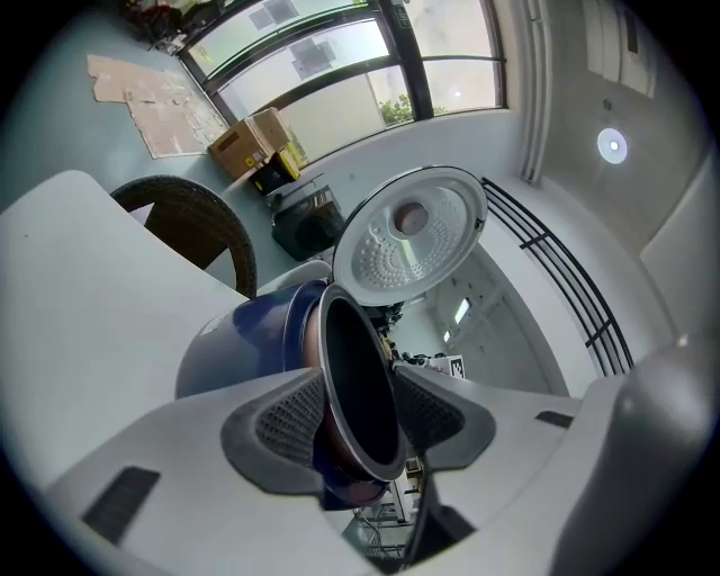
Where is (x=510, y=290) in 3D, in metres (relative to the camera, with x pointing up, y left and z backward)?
(-0.054, -1.818, -1.667)

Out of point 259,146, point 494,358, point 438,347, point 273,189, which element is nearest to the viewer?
point 259,146

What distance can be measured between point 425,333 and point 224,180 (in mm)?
7558

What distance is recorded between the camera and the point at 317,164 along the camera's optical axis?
86.56 inches

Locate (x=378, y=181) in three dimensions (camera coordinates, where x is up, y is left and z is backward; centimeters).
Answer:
(175.2, -33.0, -259.4)

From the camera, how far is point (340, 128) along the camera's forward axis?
6.596 feet

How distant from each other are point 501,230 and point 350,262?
2833 millimetres

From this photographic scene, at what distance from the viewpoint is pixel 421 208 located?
19.8cm

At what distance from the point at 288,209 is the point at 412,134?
7.215 feet

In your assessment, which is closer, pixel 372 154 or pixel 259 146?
pixel 259 146

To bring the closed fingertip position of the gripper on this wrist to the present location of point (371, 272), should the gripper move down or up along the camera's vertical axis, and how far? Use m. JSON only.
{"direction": "up", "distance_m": 0.075}

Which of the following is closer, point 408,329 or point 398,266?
point 398,266

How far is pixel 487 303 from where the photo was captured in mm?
2519

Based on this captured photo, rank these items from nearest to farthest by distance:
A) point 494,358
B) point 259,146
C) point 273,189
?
point 259,146 < point 273,189 < point 494,358

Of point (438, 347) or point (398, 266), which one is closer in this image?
point (398, 266)

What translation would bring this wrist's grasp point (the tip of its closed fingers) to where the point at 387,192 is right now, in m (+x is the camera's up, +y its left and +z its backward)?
(0.150, -0.022, -0.052)

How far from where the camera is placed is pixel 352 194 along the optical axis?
2.671 metres

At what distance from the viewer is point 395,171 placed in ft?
8.211

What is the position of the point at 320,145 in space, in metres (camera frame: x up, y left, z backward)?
(2.144, 0.588, -2.143)

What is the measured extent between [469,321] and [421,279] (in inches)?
180.15

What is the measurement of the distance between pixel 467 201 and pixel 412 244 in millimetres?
103

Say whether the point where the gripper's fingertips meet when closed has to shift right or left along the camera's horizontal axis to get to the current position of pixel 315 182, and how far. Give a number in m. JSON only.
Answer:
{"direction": "left", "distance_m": 0.624}

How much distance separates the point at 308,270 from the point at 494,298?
288.4 cm

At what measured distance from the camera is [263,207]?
195.7cm

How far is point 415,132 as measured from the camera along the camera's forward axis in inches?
80.25

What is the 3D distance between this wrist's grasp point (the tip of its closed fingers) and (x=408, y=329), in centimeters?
761.4

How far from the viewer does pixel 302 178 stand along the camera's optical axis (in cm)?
214.7
